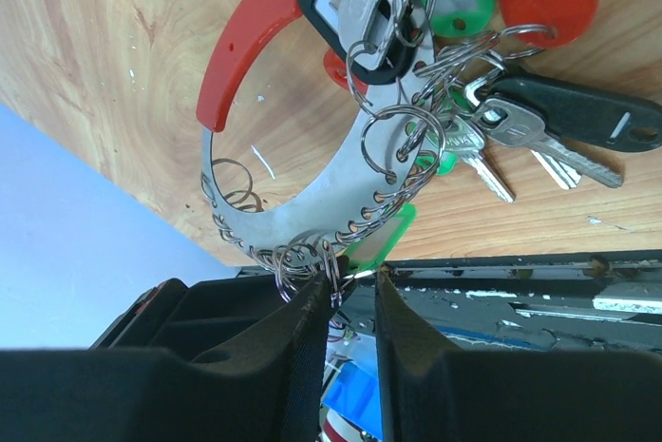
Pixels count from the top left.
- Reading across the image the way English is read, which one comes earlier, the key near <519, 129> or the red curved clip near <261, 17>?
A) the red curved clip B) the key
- A
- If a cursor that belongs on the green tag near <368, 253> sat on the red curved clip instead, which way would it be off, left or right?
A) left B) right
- A
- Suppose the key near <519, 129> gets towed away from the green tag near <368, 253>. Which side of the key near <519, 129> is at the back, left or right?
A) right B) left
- B
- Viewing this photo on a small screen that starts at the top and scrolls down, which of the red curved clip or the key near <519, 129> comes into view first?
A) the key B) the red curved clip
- B
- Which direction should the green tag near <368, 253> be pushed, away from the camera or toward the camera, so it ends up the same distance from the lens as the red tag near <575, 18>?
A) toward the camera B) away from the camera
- A
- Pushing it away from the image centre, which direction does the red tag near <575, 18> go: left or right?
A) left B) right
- B
